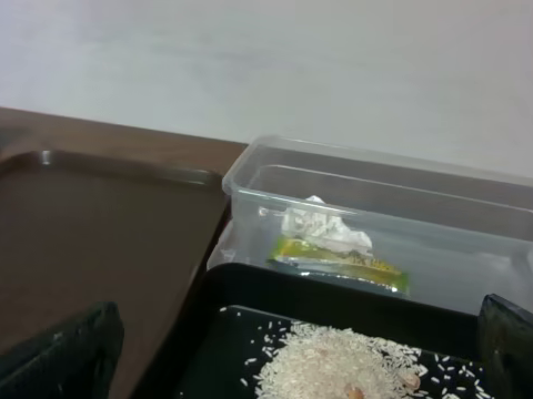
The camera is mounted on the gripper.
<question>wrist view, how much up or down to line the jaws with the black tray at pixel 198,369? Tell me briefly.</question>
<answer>Roughly 0.149 m down.</answer>
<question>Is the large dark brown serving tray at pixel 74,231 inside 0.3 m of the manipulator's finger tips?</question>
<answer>No</answer>
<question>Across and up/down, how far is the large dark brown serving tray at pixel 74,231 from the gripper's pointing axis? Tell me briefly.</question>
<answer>Shift 0.231 m to the left and 0.117 m down.</answer>
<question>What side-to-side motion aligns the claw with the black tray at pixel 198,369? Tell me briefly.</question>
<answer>It comes to 0.068 m to the left.</answer>
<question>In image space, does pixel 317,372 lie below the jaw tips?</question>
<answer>Yes.</answer>
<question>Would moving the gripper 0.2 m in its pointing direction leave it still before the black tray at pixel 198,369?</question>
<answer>No</answer>
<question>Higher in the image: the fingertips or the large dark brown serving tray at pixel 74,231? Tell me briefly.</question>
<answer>The large dark brown serving tray at pixel 74,231 is higher in the image.</answer>
